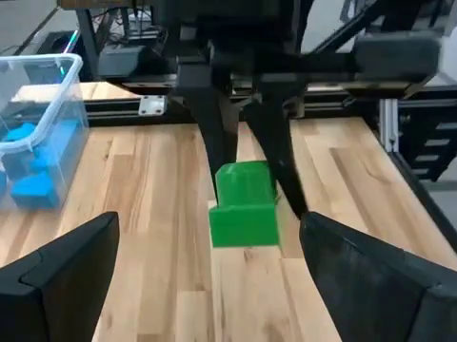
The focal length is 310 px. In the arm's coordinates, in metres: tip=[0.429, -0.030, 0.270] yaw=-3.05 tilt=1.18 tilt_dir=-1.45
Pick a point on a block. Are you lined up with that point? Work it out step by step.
Block: pixel (245, 201)
Going straight down, the gripper lands: below the image
Gap right in the image ≈ 0.017 m
Gap up in the image ≈ 0.033 m
Image right, in the arm's axes = (cos(yaw), sin(yaw)) = (cos(-3.05), sin(-3.05)) = (-0.996, -0.091)
Image up, in the arm's axes = (-sin(yaw), cos(yaw)) = (0.091, -0.996)
Move = gap right · image right + gap up · image up = 0.017 · (-0.996, -0.091) + 0.033 · (0.091, -0.996) = (-0.014, -0.034) m
New position = tip + move = (0.429, -0.030) + (-0.014, -0.034) = (0.415, -0.064) m
Length of the move = √((-0.014)² + (-0.034)²) = 0.037 m
Lined up (within 0.02 m)? 0.037 ≥ 0.02, so no
